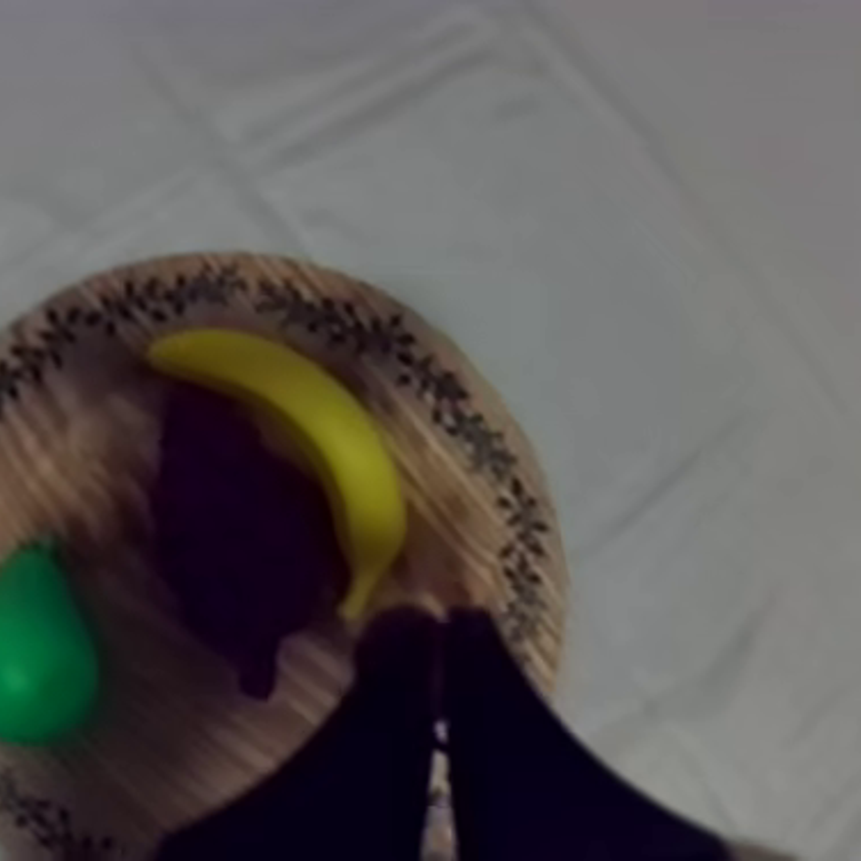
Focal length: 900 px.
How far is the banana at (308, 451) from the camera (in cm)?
38.6
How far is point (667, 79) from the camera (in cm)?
48.3
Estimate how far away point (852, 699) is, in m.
0.452
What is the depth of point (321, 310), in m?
0.401
